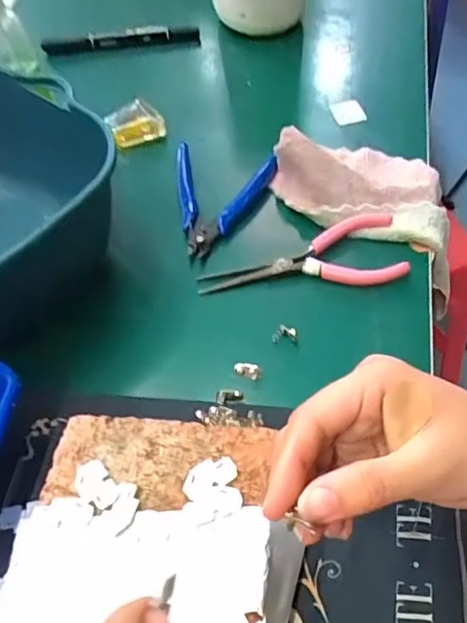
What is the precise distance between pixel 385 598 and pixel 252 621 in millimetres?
82

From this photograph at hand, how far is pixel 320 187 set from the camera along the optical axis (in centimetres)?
43.6

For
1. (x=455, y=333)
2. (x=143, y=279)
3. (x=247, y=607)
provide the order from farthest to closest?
(x=455, y=333) → (x=143, y=279) → (x=247, y=607)

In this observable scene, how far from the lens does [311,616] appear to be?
242mm

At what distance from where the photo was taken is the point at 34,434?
332 millimetres

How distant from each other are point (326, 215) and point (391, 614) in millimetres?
281

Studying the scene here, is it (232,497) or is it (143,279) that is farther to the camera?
(143,279)

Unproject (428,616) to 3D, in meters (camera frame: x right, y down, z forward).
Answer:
(0.098, 0.154, 0.233)

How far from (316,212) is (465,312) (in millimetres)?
510

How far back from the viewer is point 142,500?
24.8 centimetres

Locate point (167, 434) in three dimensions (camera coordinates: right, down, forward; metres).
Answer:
(-0.032, 0.064, 0.270)

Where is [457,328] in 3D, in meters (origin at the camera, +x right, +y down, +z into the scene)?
(0.355, 0.030, 0.832)

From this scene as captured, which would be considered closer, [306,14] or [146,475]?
[146,475]

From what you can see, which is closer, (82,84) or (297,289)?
(297,289)

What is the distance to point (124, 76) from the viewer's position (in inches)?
23.70

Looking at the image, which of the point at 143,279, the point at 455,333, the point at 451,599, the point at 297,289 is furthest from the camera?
the point at 455,333

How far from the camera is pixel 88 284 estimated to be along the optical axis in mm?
445

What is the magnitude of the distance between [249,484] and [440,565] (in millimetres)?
113

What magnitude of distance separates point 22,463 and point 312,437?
196 mm

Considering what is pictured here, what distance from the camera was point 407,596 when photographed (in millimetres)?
241

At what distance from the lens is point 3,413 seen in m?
0.307

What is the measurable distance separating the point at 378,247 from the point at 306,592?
0.832 feet

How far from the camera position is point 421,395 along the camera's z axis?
0.666ft
